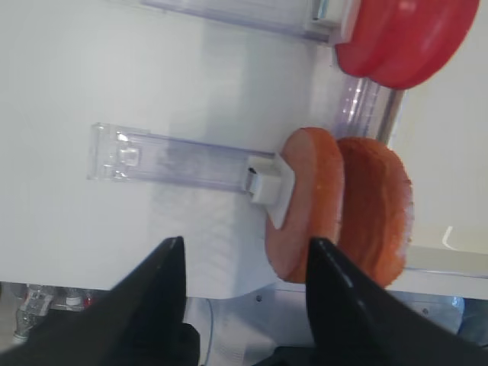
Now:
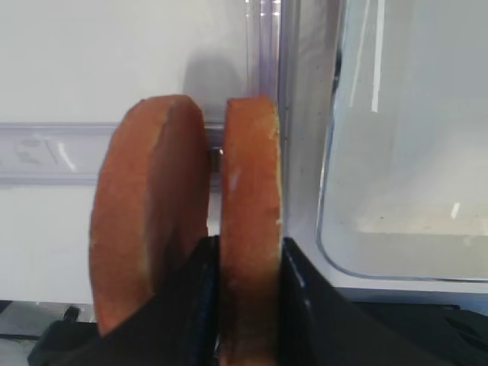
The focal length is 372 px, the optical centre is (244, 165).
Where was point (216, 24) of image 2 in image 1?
[314, 95]
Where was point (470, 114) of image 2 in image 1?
[437, 167]
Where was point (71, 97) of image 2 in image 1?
[209, 125]
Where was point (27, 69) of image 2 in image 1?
[186, 102]
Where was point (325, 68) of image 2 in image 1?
[368, 129]
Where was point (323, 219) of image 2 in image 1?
hidden
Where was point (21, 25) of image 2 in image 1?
[195, 75]
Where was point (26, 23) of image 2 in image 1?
[199, 74]
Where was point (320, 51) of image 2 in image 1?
[367, 119]
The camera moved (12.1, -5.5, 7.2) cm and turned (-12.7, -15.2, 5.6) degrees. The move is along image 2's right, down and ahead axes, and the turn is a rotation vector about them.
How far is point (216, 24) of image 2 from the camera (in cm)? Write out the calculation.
Same point in image 1: (314, 95)
Lens distortion: small
With the camera's turn undone = (314, 95) rotated by (12.7, 15.2, -5.6) degrees = (421, -21)
Disparity in x = 421 - 216 = 205 px
Pixels from centre = 421 - 244 = 177 px
Depth = (focal length * move right - pixels from centre * move ahead) / disparity = (372 * 12.1 - 177 * 7.2) / 205 = (4501.2 - 1274.4) / 205 = 3226.8 / 205 = 15.7 cm
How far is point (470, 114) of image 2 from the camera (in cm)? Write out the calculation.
Same point in image 1: (437, 167)
Lens distortion: small
With the camera's turn undone = (437, 167) rotated by (12.7, 15.2, -5.6) degrees = (591, 45)
Disparity in x = 591 - 470 = 121 px
Pixels from centre = 591 - 244 = 347 px
Depth = (focal length * move right - pixels from centre * move ahead) / disparity = (372 * 12.1 - 347 * 7.2) / 121 = (4501.2 - 2498.4) / 121 = 2002.8 / 121 = 16.6 cm
